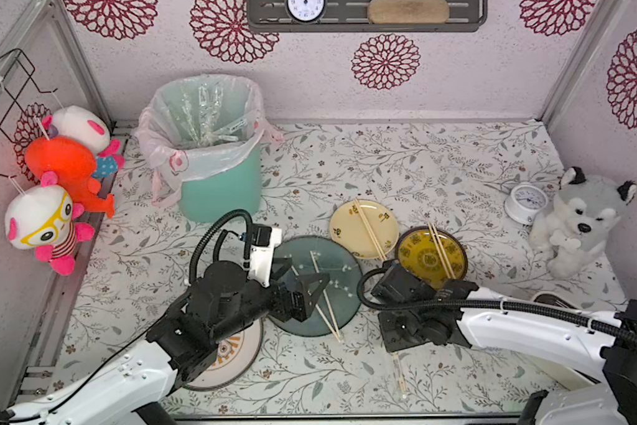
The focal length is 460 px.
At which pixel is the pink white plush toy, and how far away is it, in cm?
(69, 121), 95.6 cm
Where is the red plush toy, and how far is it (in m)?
(60, 160), 0.901 m
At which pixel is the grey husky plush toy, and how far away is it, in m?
(582, 213), 0.849 m
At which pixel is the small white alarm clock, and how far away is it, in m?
(524, 203), 1.029 m
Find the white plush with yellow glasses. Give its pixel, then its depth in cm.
(42, 217), 81.7 cm
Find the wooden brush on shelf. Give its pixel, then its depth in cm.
(381, 10), 92.5 cm
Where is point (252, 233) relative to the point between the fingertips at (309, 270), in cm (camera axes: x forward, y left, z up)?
-9.2, 8.6, 7.7
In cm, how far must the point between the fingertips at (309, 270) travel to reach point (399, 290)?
17.0
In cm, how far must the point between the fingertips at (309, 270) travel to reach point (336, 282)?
17.5
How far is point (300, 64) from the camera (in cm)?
114.8
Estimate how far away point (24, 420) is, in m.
0.45
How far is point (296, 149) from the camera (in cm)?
118.6
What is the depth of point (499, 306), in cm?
55.8
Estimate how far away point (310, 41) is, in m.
1.10
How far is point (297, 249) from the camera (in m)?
0.98
